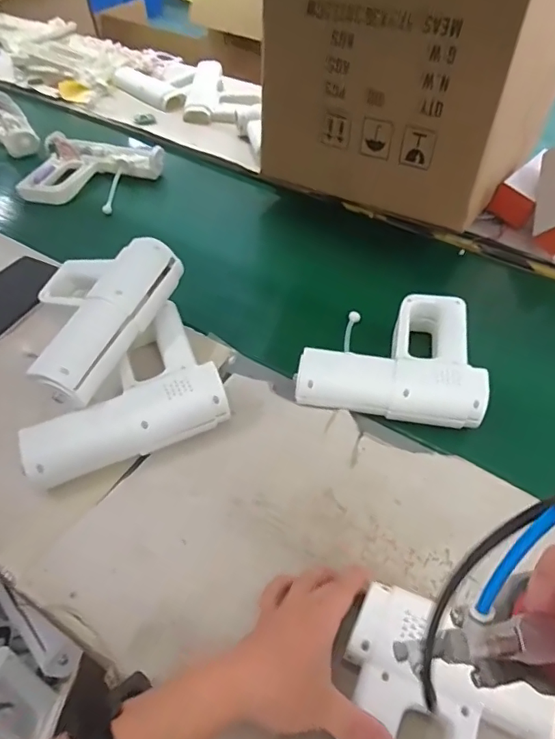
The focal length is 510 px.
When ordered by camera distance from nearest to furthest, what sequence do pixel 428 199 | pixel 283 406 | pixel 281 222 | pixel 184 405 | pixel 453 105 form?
pixel 184 405
pixel 283 406
pixel 453 105
pixel 428 199
pixel 281 222

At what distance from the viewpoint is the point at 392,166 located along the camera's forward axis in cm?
74.8

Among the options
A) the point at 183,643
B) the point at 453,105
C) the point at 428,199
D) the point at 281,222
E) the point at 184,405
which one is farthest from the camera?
the point at 281,222

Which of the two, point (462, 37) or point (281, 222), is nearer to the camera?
point (462, 37)

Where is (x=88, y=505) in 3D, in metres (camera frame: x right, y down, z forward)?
(-0.191, 0.138, 0.518)

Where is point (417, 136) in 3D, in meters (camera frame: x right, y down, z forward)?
(0.195, -0.323, 0.711)

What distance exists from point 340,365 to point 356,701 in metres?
0.32

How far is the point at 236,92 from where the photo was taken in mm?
1177

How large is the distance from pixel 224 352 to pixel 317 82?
42.8cm

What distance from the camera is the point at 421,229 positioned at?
2.773ft

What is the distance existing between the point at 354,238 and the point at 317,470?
0.50 meters

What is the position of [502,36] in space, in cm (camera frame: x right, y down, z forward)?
(26.6, -39.3, 60.5)

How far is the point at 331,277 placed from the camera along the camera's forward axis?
92.4cm

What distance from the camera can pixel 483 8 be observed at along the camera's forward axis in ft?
1.96

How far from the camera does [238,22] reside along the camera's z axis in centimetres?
160.3

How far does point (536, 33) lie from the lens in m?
0.64

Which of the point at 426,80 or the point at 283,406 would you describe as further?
the point at 426,80

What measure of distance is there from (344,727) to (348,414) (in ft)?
0.97

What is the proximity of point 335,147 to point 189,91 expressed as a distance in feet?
1.71

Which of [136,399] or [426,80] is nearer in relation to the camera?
[136,399]

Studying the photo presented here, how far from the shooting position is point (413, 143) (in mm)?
719

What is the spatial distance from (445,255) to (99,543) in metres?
0.68

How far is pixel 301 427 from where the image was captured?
569 millimetres
